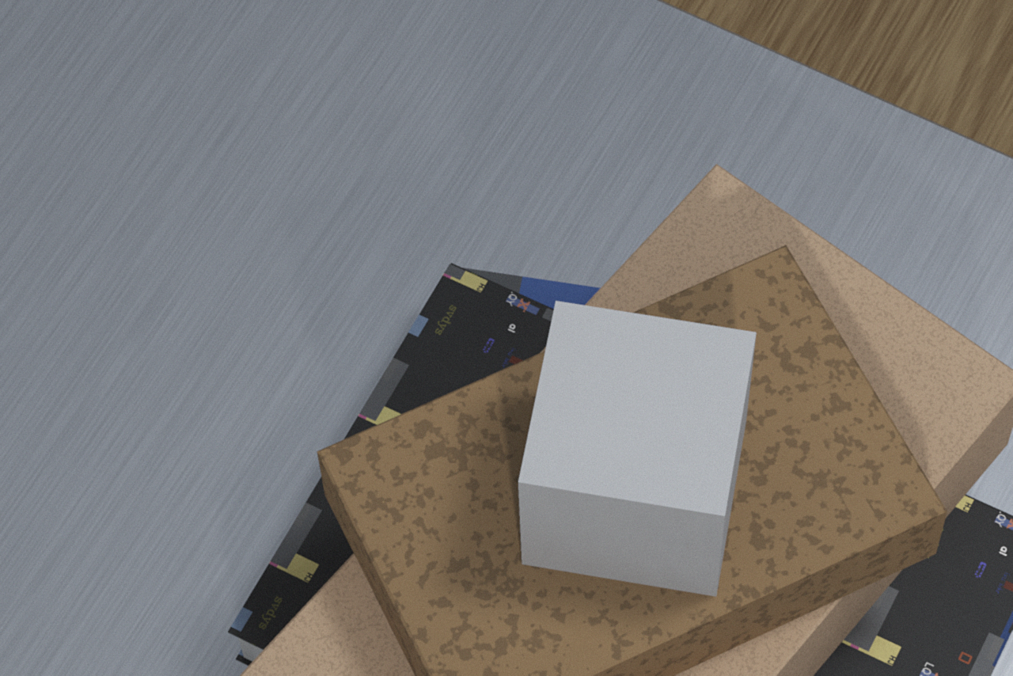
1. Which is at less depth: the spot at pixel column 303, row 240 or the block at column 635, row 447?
Closer: the block at column 635, row 447
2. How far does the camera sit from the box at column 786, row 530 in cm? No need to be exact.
Somewhere near 79 centimetres.
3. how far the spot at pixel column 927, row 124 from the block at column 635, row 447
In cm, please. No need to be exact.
I'd say 27 centimetres.
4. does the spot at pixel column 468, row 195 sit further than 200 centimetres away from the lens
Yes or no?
no
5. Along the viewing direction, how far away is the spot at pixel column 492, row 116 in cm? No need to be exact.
The spot at pixel column 492, row 116 sits about 98 centimetres away.
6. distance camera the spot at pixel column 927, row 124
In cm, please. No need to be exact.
98 centimetres, roughly.
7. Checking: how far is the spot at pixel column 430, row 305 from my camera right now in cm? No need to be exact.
Roughly 91 centimetres.
